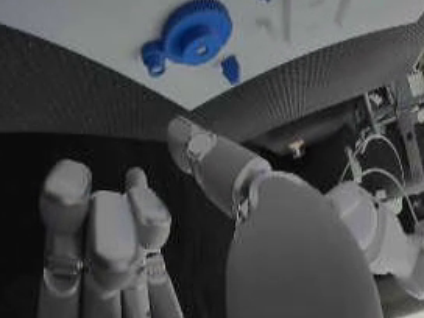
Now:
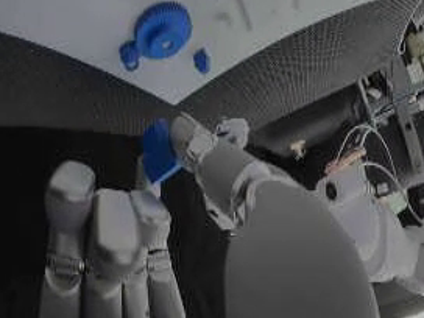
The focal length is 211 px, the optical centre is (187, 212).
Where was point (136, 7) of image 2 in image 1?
[169, 0]
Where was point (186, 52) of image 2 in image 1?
[218, 58]
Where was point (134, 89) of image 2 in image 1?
[150, 94]
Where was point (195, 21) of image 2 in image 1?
[236, 25]
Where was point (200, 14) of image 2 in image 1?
[242, 19]
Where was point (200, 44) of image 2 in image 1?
[232, 51]
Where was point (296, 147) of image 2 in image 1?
[295, 147]
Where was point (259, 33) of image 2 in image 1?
[294, 44]
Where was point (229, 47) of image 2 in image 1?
[261, 55]
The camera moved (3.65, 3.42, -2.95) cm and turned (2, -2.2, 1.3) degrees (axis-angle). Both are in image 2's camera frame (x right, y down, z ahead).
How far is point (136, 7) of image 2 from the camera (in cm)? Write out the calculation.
Same point in image 1: (169, 0)
Lens distortion: too large to triangulate
Depth by eye: about 15.2 cm
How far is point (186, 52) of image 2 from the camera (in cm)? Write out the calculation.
Same point in image 1: (218, 58)
Lens distortion: too large to triangulate
Depth by eye: about 23.6 cm
